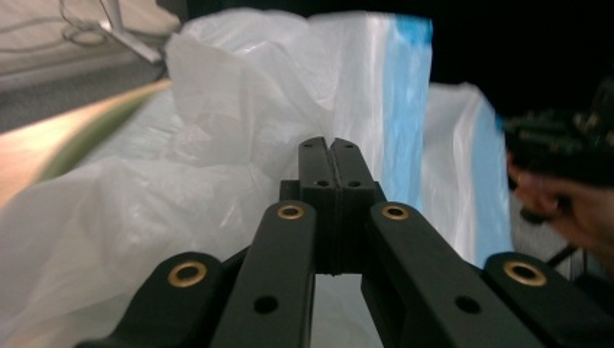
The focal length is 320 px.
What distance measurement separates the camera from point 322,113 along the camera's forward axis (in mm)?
142

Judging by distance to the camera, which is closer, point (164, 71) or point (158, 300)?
point (158, 300)

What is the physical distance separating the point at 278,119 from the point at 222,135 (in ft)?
0.093

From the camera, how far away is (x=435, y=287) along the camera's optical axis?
2.14 inches

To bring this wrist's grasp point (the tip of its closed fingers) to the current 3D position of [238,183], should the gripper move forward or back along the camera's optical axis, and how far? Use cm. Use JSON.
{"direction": "forward", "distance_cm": 3.2}

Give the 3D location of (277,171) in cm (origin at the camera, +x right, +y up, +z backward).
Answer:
(-1.3, 0.1, -14.0)

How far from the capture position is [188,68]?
0.162m

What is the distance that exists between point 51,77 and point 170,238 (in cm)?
178.5

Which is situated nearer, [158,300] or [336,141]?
[158,300]

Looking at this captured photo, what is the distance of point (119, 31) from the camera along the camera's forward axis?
1772mm

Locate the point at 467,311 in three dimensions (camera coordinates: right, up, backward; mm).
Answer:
(27, -23, -53)

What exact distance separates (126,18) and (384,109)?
238.8 centimetres

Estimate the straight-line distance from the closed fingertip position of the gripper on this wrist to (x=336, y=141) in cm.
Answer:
2.0

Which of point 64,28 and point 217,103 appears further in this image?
point 64,28

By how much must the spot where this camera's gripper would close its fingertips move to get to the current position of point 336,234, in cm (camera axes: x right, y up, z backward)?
(0.4, -2.2, 1.9)

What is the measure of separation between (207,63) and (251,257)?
129mm

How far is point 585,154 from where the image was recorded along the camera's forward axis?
243mm

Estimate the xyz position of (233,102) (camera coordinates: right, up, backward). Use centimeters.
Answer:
(-3.6, 3.5, -15.3)

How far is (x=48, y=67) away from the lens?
57.77 inches

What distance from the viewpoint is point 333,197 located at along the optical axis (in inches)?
3.39

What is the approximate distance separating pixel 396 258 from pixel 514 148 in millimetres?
262

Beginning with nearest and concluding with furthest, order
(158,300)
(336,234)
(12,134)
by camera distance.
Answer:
(158,300) < (336,234) < (12,134)

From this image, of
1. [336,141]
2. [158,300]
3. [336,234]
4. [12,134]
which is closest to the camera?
[158,300]

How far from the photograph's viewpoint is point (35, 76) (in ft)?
4.657

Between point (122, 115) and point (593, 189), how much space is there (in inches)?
14.19

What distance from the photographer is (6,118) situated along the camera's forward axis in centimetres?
121.8

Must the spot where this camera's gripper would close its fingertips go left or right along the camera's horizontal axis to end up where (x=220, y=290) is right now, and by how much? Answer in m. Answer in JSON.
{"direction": "left", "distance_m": 0.021}
